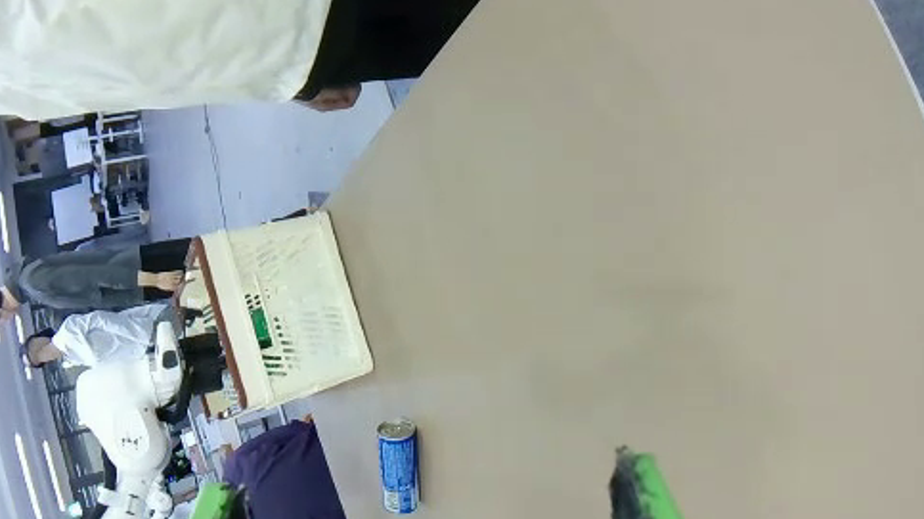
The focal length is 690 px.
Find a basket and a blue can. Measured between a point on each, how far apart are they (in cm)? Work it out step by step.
Basket: pixel (280, 288), depth ≈ 97.2 cm
Blue can: pixel (398, 437), depth ≈ 90.5 cm
Offset in the image plane ≈ 26.6 cm
Depth offset = 97.2 − 90.5 = 6.7 cm
Straight-line distance = √(offset in the image plane² + depth offset²) = √(26.6² + 6.7²) = 27.4 cm
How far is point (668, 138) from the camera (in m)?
0.463
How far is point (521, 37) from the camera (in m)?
0.570
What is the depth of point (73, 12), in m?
0.592
